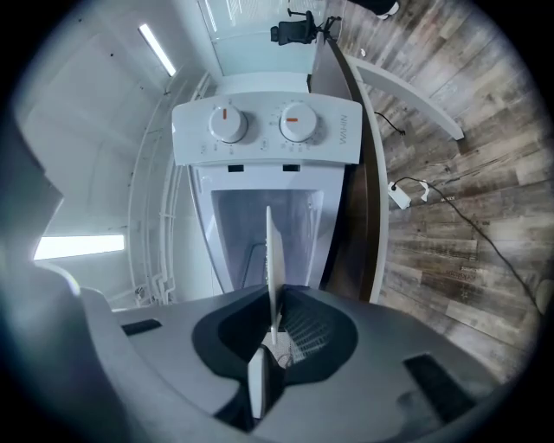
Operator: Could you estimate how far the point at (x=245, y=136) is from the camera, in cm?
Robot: 13.1
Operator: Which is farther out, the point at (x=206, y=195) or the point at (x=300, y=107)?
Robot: point at (x=206, y=195)
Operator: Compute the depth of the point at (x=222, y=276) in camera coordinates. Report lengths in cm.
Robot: 26.7
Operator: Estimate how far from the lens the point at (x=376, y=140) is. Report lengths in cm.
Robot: 16.2
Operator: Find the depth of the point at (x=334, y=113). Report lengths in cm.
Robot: 12.0
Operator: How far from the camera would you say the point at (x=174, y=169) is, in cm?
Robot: 197.4
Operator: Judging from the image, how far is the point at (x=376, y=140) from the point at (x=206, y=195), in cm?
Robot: 28.7
